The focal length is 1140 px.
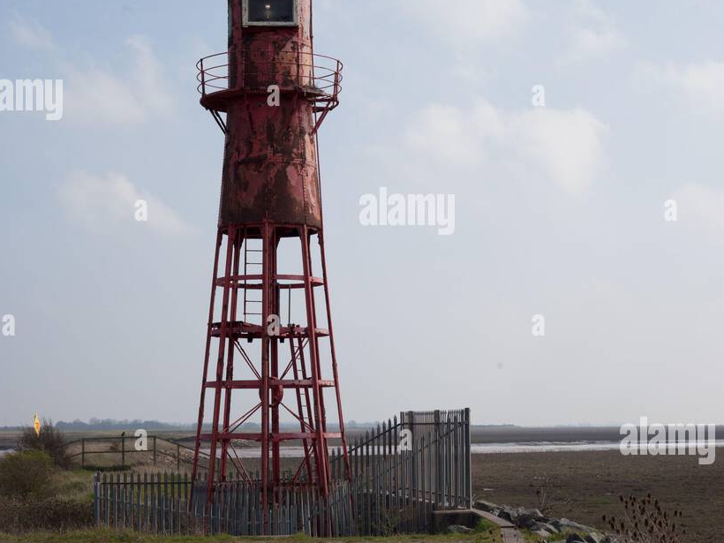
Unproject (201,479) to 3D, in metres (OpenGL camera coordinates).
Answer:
(-3.85, -5.01, -27.78)

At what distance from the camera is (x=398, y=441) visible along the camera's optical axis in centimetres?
2386

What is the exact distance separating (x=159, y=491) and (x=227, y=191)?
23.2 feet

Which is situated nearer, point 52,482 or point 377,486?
point 377,486

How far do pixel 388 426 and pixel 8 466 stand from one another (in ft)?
42.0

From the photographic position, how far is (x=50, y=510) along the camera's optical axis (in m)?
24.7

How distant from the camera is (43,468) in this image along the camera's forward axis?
31806 millimetres

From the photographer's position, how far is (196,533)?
77.4ft

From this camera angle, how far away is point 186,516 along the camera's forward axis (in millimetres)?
24032

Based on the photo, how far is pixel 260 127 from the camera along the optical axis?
87.8 ft

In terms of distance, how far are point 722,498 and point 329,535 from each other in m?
19.7

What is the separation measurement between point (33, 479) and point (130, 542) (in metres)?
10.8

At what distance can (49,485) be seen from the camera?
107 ft

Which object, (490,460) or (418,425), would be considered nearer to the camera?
(418,425)

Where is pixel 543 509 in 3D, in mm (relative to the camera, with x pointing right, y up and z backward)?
(3866, -5077, -24314)

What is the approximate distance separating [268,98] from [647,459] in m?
42.2

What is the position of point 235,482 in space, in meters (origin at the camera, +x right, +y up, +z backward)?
(-2.85, -4.75, -25.95)

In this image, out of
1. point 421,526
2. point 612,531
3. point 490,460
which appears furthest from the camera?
point 490,460

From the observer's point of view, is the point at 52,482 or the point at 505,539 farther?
the point at 52,482

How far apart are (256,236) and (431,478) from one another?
746 centimetres

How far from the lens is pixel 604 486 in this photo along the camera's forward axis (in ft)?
148

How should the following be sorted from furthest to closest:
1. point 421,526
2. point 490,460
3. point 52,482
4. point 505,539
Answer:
point 490,460
point 52,482
point 421,526
point 505,539

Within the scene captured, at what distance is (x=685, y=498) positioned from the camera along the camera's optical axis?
1519 inches
